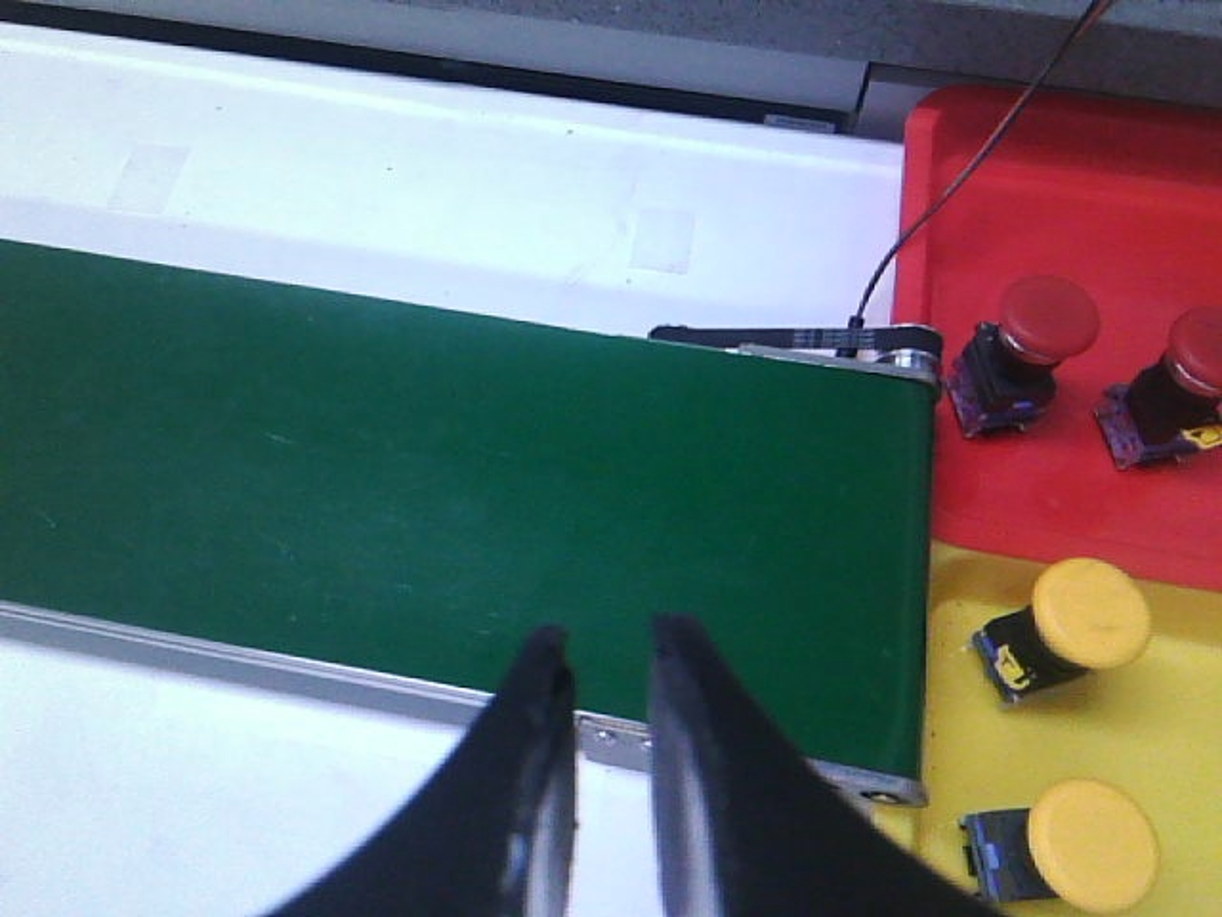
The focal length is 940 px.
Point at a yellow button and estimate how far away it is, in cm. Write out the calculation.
Position in the image: (1093, 612)
Endpoints: (1033, 613), (1148, 613)
Apparent size = 1148 - 1033 = 115 px
True size: about 3.7 cm
Depth = focal length * true size / apparent size = 940 * 3.7 / 115 = 30.2 cm
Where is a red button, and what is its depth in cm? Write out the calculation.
Position in the image: (1051, 316)
Endpoints: (1001, 319), (1098, 319)
Apparent size = 1098 - 1001 = 97 px
True size: about 3.6 cm
Depth = focal length * true size / apparent size = 940 * 3.6 / 97 = 34.9 cm
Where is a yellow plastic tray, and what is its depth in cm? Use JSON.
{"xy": [1138, 726], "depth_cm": 37.2}
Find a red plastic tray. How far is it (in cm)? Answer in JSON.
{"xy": [1096, 195], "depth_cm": 49.2}
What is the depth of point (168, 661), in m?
0.387
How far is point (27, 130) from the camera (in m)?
0.525
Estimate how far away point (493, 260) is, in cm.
47.8
